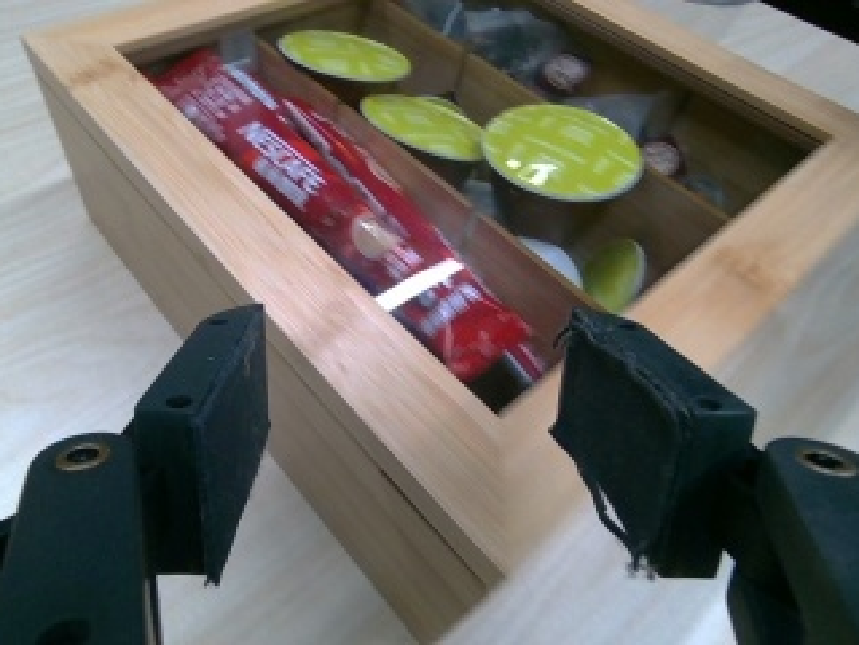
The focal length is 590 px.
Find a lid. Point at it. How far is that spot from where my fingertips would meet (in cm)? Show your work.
Where the fingertips would meet: at (417, 361), depth ≈ 11.4 cm
Lid: at (562, 154), depth ≈ 19.5 cm
Ahead = object depth - fingertip depth = 19.5 - 11.4 = 8.1 cm
Right of the fingertips ≈ 5.6 cm
Down from the fingertips ≈ -6.4 cm
Straight-line distance = √(ahead² + right² + down²) = √(8.1² + 5.6² + (-6.4)²) = 11.7 cm
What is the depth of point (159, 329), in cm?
23.6
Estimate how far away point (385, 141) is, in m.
0.201
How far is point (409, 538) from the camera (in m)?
0.137
